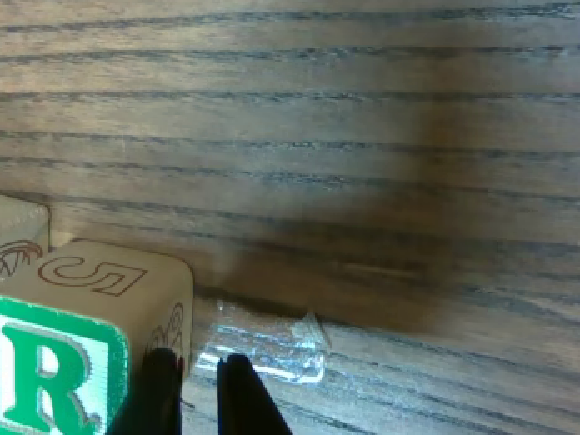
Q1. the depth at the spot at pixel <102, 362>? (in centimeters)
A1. Its depth is about 8.5 centimeters.

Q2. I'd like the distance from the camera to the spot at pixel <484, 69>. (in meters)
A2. Around 0.093 meters.

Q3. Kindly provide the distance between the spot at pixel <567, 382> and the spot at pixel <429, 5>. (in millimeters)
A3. They're about 71 millimeters apart.

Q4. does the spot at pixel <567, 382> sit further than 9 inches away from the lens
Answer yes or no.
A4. no

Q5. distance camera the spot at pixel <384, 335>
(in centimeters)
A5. It's 10.9 centimeters away.

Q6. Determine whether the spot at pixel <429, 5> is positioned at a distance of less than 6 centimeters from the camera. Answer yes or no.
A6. no

